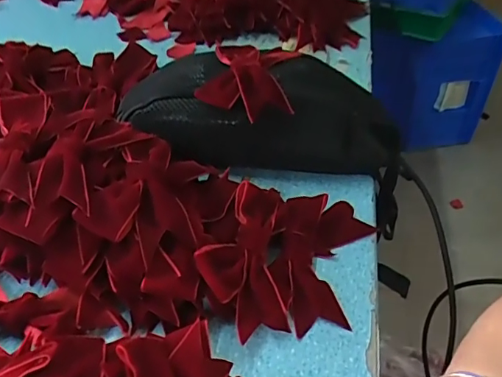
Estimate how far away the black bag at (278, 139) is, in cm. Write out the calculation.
Opposite edges: (118, 107), (395, 125)
Real size ~ 28.4 cm
Size in the image = sqrt((395 - 118)**2 + (125 - 107)**2) = 278 px
Focal length ~ 490 px
Depth = focal length * real size / size in the image = 490 * 28.4 / 278 = 50.1 cm
